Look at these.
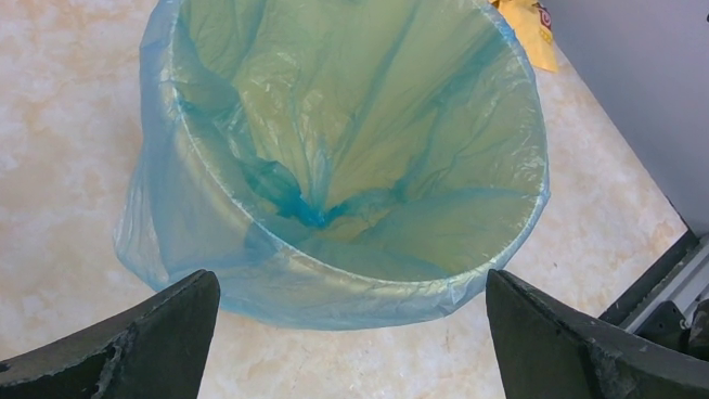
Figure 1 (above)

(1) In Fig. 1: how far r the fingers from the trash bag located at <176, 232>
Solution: Approximately 6.0 in.
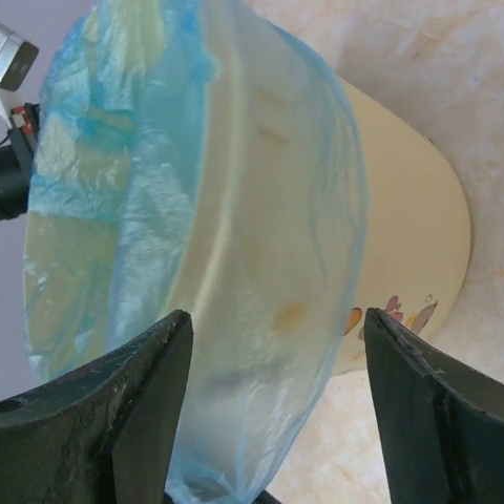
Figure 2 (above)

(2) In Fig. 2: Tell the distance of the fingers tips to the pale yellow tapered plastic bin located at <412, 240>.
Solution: Approximately 5.6 in.
